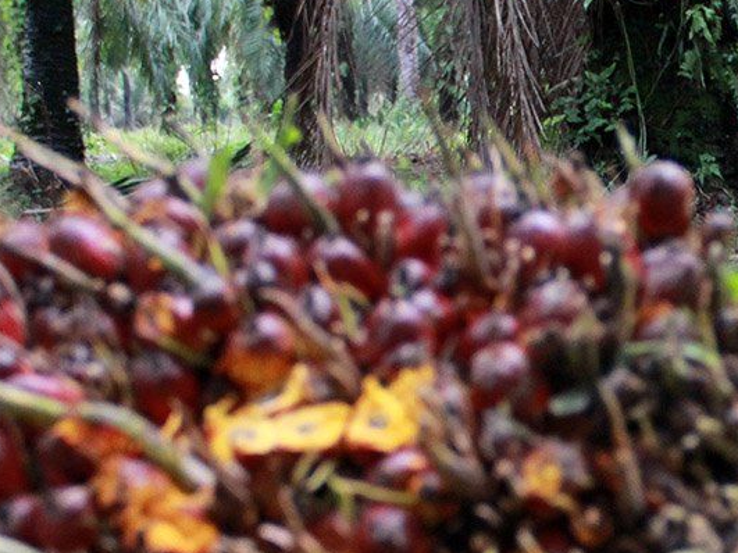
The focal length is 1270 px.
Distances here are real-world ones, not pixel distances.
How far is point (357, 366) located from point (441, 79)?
13.5 ft

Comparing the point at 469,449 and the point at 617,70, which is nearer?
the point at 469,449

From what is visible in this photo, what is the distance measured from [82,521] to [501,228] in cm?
38

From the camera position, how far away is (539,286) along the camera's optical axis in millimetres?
956

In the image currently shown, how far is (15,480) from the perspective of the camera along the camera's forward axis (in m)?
0.94

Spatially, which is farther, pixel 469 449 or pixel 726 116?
pixel 726 116

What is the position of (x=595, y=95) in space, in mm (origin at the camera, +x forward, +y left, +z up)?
(5913, -1069, 857)

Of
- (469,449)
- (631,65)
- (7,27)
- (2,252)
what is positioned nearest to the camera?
(469,449)

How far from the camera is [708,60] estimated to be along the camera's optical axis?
6200mm

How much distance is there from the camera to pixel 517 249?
0.98m

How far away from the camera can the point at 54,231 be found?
1.04m

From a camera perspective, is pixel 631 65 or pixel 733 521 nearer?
pixel 733 521

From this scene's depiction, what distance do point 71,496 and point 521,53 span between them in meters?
3.44

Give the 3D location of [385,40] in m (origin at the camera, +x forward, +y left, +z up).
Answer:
(31.23, -0.43, 5.79)

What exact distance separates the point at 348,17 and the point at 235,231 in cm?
377

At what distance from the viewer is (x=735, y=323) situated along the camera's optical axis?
96 cm

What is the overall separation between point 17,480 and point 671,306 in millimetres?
491

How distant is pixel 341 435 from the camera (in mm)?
920

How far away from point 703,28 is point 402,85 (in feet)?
39.3

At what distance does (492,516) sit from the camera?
891 millimetres

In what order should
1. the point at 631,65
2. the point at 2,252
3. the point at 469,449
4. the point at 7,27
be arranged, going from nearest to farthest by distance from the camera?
the point at 469,449 < the point at 2,252 < the point at 631,65 < the point at 7,27

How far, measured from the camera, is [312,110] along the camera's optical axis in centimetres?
440

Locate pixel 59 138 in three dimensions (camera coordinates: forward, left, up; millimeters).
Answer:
(8549, 2015, 909)
